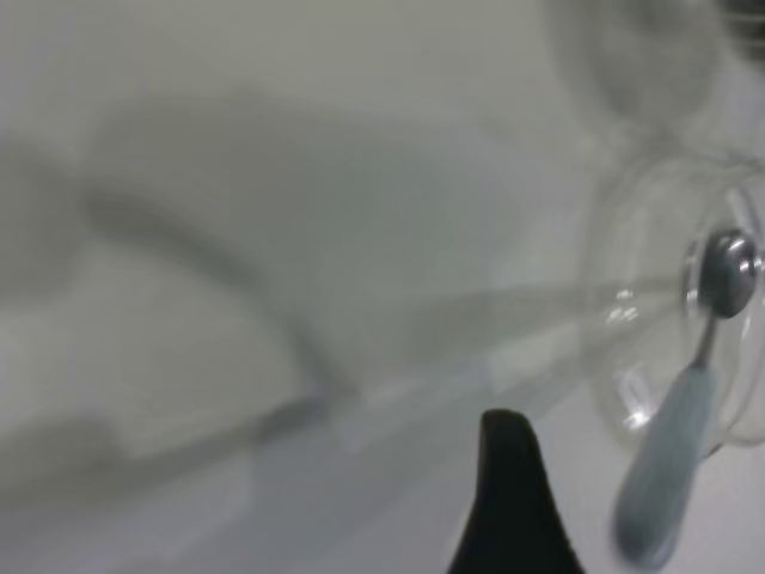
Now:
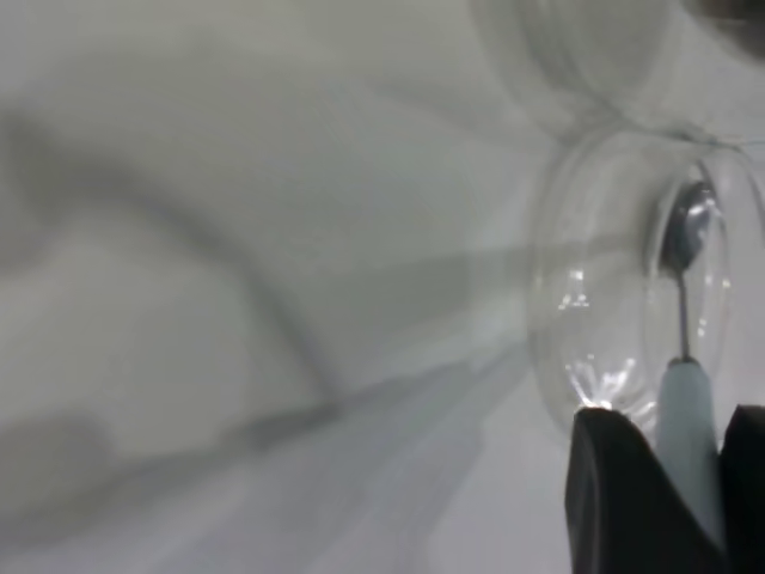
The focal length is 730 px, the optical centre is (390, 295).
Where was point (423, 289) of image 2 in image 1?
[496, 295]
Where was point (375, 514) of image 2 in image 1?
[455, 486]
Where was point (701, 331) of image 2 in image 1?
[745, 344]
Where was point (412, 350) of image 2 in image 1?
[487, 347]
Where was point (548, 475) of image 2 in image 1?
[603, 466]
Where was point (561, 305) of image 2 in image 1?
[615, 313]
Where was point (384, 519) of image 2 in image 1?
[462, 491]
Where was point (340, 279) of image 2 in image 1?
[428, 283]
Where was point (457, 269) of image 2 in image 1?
[524, 278]
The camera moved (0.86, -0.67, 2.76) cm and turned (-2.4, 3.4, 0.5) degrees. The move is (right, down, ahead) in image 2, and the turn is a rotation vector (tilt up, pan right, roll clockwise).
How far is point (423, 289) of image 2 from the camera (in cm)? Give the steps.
Match in image 1: (496, 295)
Lens distortion: small
Corrected for the turn = (496, 295) rotated by (2.4, -3.4, -0.5) degrees = (452, 264)
Shift in x = 452 − 423 = 29 px
Pixels from centre = 452 − 390 = 62 px
Depth = (focal length × move right − pixels from centre × move ahead) / shift = (730 × 0.86 − 62 × 2.76) / 29 = (627.8 − 171.12) / 29 = 456.68 / 29 = 15.7 cm
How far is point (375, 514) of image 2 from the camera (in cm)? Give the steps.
Match in image 1: (455, 486)
Lens distortion: small
Corrected for the turn = (455, 486) rotated by (2.4, -3.4, -0.5) degrees = (413, 453)
Shift in y = 453 − 514 = -61 px
Pixels from centre = 453 − 295 = 158 px
Depth = (focal length × move down − pixels from centre × move ahead) / shift = (730 × (-0.67) − 158 × 2.76) / (-61) = (-489.1 − 436.08) / (-61) = -925.18 / (-61) = 15.2 cm
